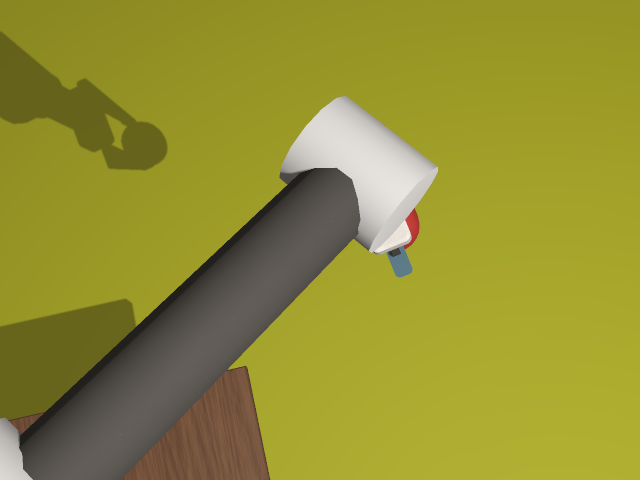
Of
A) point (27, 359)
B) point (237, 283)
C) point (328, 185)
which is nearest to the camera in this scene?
point (237, 283)

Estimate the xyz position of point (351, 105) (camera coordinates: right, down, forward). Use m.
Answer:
(0.022, -0.094, 0.574)

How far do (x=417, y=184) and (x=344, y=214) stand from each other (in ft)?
0.174

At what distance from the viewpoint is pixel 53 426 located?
45.2 centimetres

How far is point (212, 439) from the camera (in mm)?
1165

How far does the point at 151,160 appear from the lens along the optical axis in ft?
7.171

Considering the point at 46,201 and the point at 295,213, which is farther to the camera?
the point at 46,201

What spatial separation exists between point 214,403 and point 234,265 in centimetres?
71.2

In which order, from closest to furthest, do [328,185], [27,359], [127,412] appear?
[127,412], [328,185], [27,359]

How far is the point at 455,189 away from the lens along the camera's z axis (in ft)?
7.086

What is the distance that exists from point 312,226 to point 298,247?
18 mm

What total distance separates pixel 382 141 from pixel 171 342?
197 mm

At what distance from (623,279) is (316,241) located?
5.722 feet

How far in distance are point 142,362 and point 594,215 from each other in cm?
186.0

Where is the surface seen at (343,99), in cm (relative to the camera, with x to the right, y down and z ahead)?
(1.6, -9.8, 57.5)

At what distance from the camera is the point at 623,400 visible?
200.5cm

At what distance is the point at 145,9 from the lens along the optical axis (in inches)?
91.09

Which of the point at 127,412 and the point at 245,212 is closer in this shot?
the point at 127,412

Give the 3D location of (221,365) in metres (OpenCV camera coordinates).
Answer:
(-0.060, 0.076, 0.497)

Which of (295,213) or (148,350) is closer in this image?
(148,350)

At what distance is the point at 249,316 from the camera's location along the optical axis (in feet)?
1.651

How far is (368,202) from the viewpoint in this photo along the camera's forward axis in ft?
1.795

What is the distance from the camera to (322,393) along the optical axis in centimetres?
201.3
